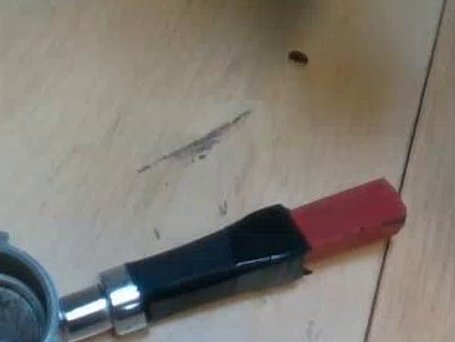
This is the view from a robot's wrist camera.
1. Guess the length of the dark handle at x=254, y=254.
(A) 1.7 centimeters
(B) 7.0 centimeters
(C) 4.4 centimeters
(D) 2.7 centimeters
B
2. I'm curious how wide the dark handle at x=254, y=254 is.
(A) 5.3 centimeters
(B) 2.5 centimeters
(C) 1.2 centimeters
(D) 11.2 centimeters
B
